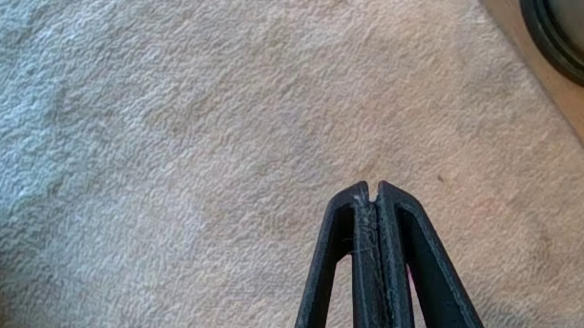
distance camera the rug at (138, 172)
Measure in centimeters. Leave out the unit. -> 66.0
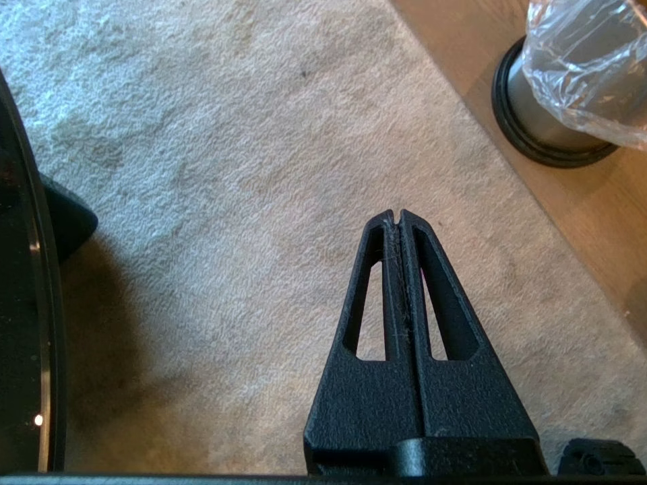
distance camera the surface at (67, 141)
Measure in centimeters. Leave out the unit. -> 72.2
